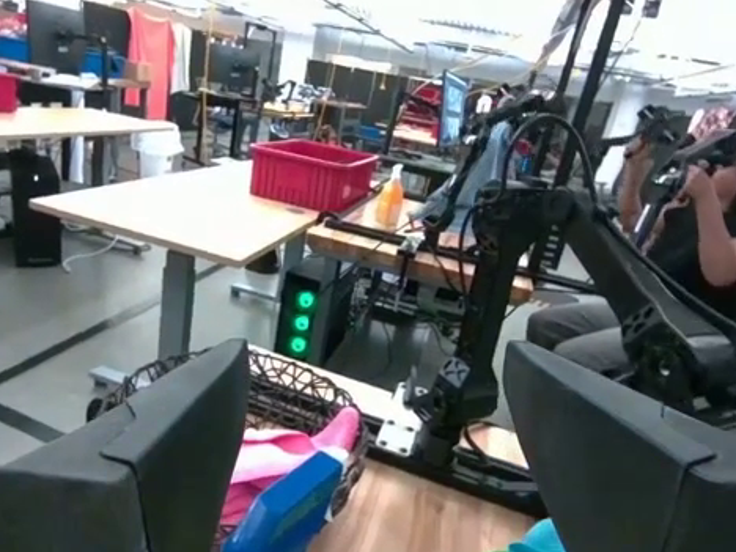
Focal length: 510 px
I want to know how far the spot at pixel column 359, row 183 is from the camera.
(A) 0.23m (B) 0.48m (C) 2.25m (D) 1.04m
(C) 2.25m
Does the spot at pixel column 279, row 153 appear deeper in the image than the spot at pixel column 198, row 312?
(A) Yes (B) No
(B) No
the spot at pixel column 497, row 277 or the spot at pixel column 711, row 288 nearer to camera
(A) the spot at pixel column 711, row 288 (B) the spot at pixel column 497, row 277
(B) the spot at pixel column 497, row 277
